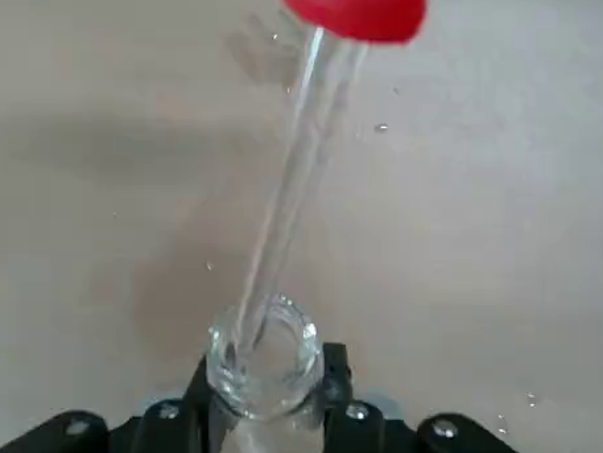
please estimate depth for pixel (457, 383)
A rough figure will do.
272 mm
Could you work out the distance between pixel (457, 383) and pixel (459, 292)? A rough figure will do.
50 mm
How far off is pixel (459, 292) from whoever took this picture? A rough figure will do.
291 mm
